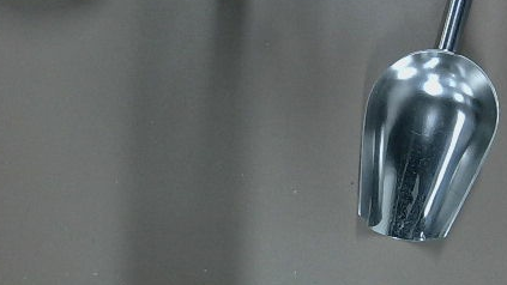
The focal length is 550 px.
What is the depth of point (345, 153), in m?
0.445
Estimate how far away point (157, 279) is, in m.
0.436
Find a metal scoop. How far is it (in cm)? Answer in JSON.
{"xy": [430, 144], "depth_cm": 42.3}
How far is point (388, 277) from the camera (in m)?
0.442
